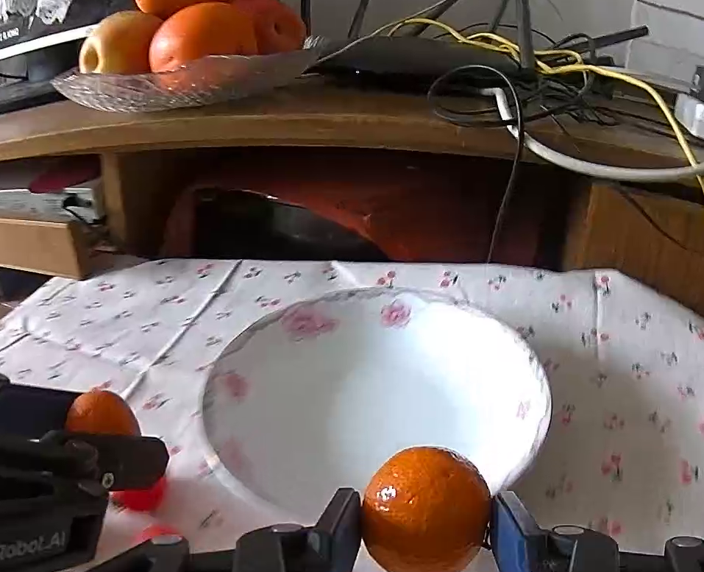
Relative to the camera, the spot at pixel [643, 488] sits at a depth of 10 inches.
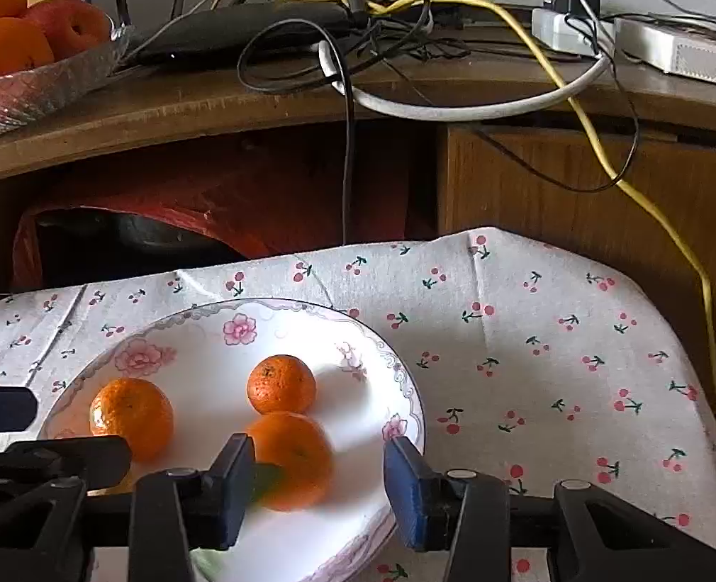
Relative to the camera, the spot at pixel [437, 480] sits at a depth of 4 inches.
